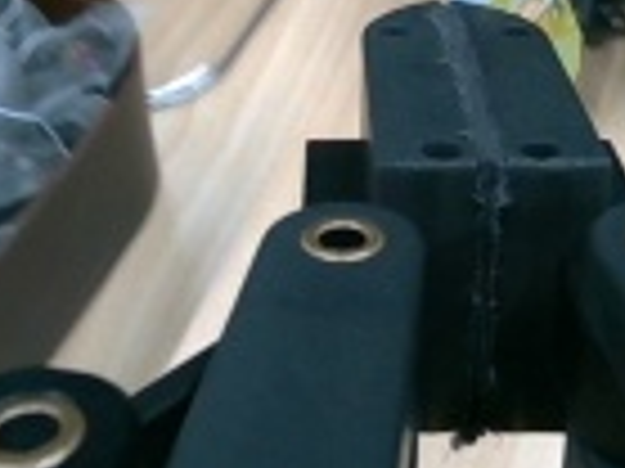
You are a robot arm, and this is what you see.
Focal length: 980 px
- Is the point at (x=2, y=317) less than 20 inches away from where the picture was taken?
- yes
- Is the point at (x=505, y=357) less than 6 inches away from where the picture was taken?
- yes
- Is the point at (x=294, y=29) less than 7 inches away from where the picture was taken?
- no
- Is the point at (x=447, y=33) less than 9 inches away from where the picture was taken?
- yes
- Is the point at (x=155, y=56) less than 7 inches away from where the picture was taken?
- no
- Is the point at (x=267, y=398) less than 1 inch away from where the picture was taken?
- no
